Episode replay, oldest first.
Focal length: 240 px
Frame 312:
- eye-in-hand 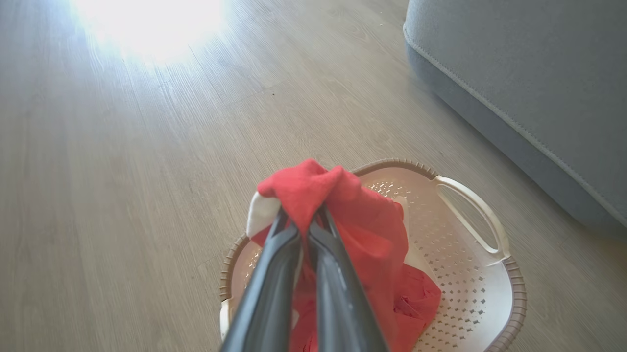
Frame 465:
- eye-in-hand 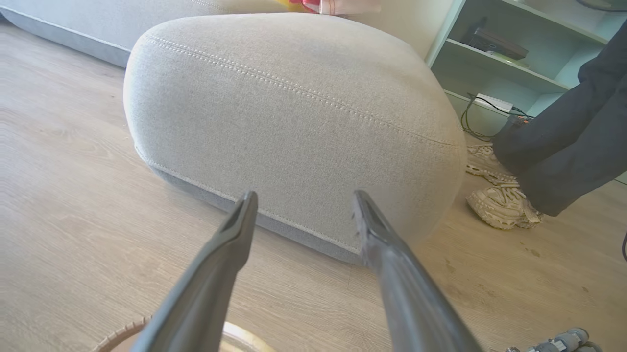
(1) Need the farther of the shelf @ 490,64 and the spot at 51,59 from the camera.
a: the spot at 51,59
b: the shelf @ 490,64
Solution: b
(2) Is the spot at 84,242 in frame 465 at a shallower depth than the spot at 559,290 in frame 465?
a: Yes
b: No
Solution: a
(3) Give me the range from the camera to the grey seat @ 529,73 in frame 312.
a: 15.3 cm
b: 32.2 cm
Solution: b
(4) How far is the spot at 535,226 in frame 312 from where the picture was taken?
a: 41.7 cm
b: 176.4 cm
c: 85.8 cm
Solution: a
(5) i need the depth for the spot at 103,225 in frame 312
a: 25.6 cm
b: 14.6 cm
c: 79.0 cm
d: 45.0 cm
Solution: d
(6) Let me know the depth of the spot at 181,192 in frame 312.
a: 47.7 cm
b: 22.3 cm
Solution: a
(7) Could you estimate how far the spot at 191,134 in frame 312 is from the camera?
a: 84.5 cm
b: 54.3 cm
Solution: b
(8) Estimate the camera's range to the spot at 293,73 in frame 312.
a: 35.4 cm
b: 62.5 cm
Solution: b
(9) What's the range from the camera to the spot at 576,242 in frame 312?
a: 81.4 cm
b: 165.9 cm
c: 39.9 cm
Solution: c
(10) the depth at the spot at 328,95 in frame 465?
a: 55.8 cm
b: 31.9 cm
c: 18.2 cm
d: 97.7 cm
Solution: b
